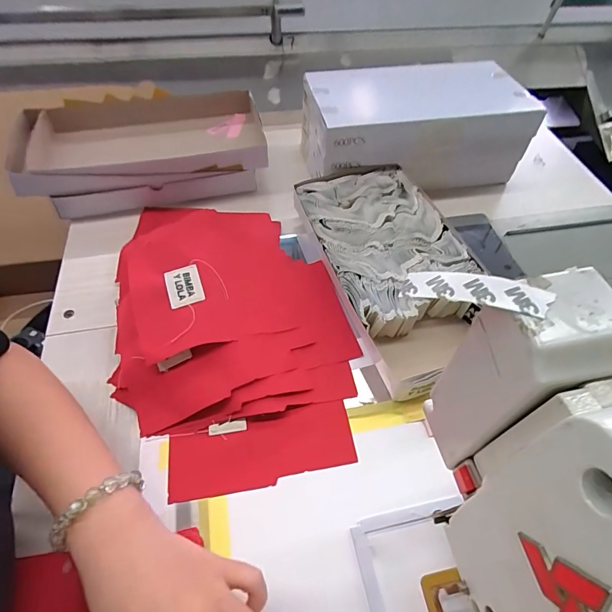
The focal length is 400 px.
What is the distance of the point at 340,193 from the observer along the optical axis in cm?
53.7

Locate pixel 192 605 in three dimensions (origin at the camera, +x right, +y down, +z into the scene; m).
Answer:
(-0.066, 0.176, 0.234)

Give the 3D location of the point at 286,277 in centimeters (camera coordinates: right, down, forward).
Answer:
(-2.5, -3.6, 49.6)

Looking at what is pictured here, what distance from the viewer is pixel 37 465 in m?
0.275

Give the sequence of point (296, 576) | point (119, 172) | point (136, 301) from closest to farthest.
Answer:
point (296, 576)
point (136, 301)
point (119, 172)

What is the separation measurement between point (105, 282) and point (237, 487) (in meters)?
0.309

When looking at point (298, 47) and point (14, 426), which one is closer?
point (14, 426)

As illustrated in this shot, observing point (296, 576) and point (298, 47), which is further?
point (298, 47)

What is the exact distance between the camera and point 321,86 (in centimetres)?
60.8

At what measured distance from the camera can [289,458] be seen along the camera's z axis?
35.4cm

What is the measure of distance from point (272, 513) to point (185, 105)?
594 millimetres

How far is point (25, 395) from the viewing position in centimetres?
29.5

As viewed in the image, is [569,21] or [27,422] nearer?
[27,422]

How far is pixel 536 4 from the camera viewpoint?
1.083m

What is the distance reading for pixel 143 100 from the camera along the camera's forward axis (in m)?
0.615

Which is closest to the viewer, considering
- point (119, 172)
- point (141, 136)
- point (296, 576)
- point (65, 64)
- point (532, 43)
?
point (296, 576)

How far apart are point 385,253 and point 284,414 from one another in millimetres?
220

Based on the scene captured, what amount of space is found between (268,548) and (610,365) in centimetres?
28.4

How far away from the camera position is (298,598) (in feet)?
0.992

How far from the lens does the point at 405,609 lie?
298mm

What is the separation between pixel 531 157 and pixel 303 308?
0.528 m

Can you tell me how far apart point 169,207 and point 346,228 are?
0.892 feet

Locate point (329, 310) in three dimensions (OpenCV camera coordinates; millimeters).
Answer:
(26, 5, 456)
